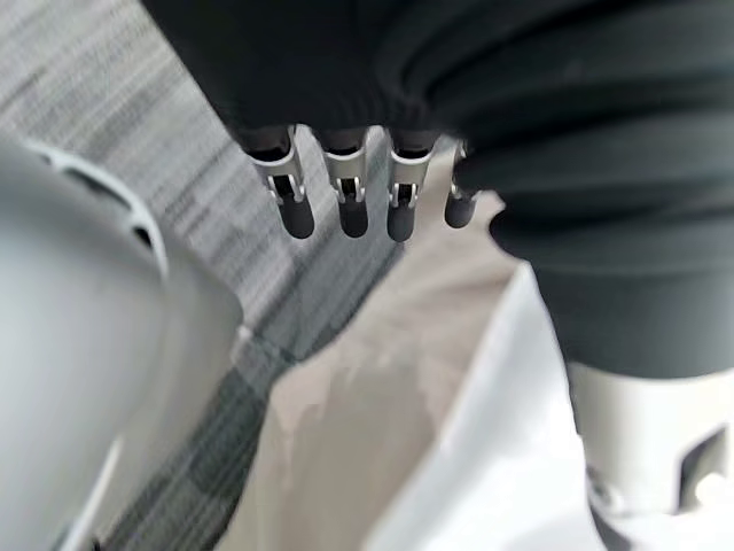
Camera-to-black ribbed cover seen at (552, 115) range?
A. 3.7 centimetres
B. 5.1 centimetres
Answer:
B
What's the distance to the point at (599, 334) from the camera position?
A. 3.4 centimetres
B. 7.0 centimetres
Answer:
B
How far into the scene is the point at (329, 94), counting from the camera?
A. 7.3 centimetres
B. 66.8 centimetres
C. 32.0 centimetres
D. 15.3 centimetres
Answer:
A
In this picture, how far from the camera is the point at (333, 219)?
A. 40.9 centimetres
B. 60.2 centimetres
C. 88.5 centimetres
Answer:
B
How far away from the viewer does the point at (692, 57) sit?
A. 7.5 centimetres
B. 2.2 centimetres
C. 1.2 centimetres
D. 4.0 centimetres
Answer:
D
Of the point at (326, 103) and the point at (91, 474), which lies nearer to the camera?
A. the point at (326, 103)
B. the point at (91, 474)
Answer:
A
